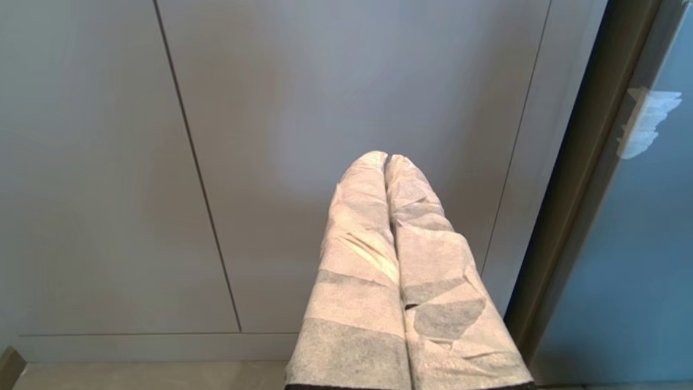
**How far back from the lens is the surface at (270, 241)? (Unit: centimetres)**
Approximately 77.9 cm.

**How far from the surface at (10, 96) is the surface at (676, 315)? (Unit: centimetres)**
Approximately 103.9 cm.

**Would you say the surface at (45, 49) lies more than 30 cm from where the camera is?**
Yes.

**How far off is the surface at (10, 96) from whoever took this picture? (Unit: centimetres)**
Approximately 58.8 cm.

**What is the distance between the camera and the surface at (249, 91)? (Unit: centimetres)**
Approximately 59.9 cm.

**Report the depth value at the surface at (297, 179). (Unit: centimetres)**
Approximately 69.5 cm.

**In terms of depth, which comes first from the camera: the surface at (676, 315) or the surface at (28, 181)?**
The surface at (28, 181).

**Q: distance between the surface at (249, 91) and the surface at (28, 181)? (Unit: centimetres)**
Approximately 35.8 cm.

